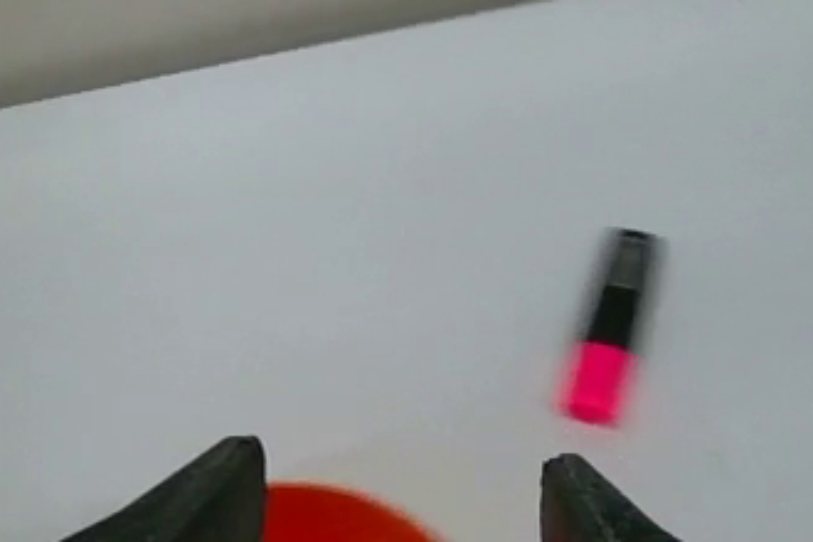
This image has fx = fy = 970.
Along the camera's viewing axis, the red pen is 43.2 centimeters out.
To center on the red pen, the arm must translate right.
